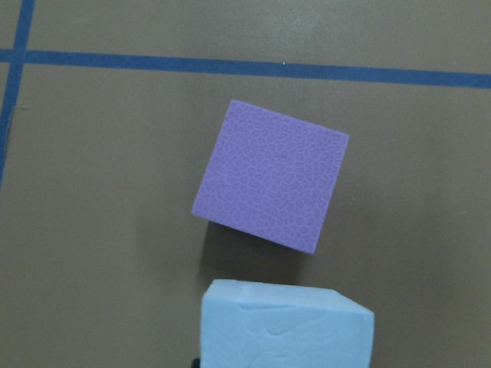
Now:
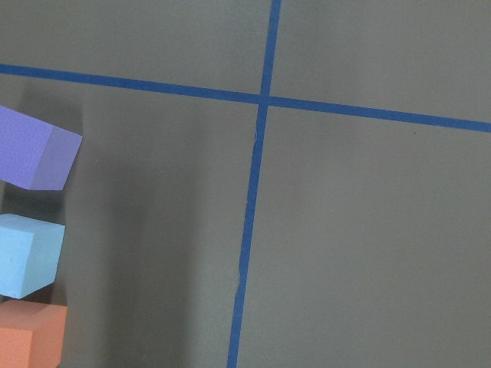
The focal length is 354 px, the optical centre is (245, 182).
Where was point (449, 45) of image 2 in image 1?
out of view
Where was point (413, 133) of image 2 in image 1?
out of view
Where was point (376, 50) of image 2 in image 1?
out of view
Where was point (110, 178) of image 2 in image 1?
[377, 227]
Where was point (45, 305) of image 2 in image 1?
out of view
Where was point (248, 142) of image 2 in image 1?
out of view
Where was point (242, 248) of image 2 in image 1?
out of view
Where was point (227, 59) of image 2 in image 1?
out of view
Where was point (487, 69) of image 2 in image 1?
out of view
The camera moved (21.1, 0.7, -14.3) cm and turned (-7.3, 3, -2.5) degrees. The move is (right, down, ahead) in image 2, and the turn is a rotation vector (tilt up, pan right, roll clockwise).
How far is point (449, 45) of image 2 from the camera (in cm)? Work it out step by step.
Match in image 1: out of view, so can't triangulate
Depth by eye ≈ 37.3 cm
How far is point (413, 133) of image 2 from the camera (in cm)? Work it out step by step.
Match in image 1: out of view, so can't triangulate
Depth by eye ≈ 37.2 cm
